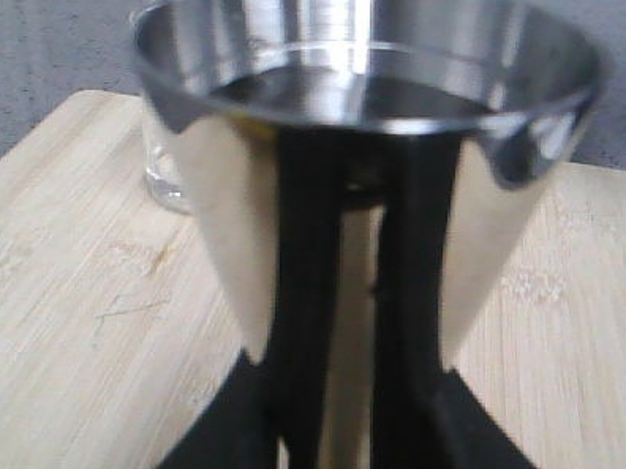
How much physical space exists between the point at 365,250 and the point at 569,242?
0.703 ft

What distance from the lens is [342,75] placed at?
0.337ft

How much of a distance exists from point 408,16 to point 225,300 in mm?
144

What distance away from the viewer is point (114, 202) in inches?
10.49

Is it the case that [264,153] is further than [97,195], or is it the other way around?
[97,195]

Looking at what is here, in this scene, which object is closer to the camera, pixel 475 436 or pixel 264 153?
pixel 264 153

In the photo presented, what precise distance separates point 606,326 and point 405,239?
18.4 centimetres

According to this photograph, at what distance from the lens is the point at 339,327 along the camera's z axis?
7.6 centimetres

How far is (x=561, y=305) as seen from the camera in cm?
23.7

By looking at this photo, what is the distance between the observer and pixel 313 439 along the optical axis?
0.305ft

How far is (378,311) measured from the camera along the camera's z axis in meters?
0.074

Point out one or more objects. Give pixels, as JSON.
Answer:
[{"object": "beaker", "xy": [165, 174]}]

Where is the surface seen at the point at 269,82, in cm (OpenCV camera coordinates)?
(-0.6, -2.0, 10.0)

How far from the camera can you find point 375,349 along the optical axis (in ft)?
0.259

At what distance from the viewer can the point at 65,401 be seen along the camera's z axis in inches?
7.74

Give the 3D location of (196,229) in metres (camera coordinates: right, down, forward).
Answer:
(-0.038, -0.002, 0.257)

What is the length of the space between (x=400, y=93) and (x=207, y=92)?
25 millimetres

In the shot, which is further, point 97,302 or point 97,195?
point 97,195
